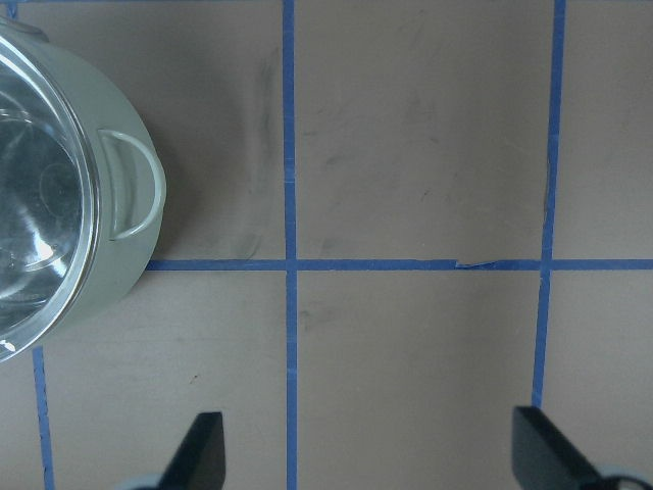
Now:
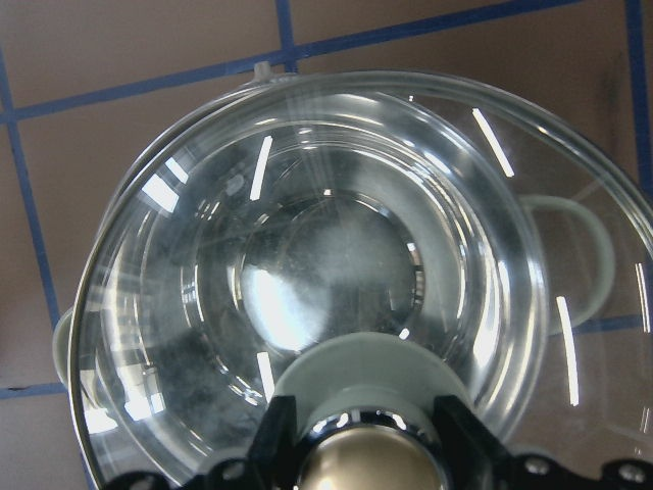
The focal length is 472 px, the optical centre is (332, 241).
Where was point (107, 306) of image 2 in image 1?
out of view
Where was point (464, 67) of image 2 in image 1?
[156, 37]
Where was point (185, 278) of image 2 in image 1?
out of view
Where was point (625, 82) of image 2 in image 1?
[278, 72]
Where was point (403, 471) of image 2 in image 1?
out of view
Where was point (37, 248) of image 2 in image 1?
out of view
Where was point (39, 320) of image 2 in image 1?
out of view
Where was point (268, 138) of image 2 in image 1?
out of view
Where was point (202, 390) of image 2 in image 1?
out of view
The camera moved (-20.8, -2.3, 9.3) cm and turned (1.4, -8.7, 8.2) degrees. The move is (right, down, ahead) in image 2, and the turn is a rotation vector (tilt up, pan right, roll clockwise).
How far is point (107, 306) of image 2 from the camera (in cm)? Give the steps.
Same point in image 1: out of view, so can't triangulate
Estimated depth ≈ 20.7 cm
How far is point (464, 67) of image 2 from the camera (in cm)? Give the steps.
Same point in image 1: (156, 37)
Lens distortion: small
Without the rotation = (156, 37) rotated by (-1.4, 8.7, -8.2) degrees = (210, 80)
Disparity in x = 210 - 464 = -254 px
Pixels from centre = 210 - 332 = -122 px
Depth = (focal length * move right - pixels from centre * move ahead) / disparity = (472 * (-20.8) - (-122) * 9.3) / (-254) = (-9817.6 - (-1134.6)) / (-254) = -8683 / (-254) = 34.2 cm
